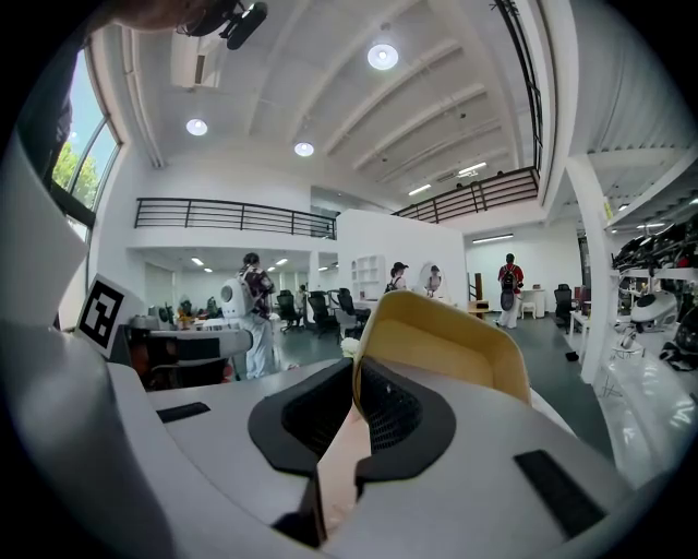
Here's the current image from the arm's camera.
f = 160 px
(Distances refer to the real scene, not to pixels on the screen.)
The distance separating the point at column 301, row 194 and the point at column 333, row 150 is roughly 2.3 metres.
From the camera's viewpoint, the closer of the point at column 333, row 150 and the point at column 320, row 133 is the point at column 320, row 133.
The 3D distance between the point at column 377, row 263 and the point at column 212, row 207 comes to 4.9 metres.
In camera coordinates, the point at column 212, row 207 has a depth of 3.5 metres.
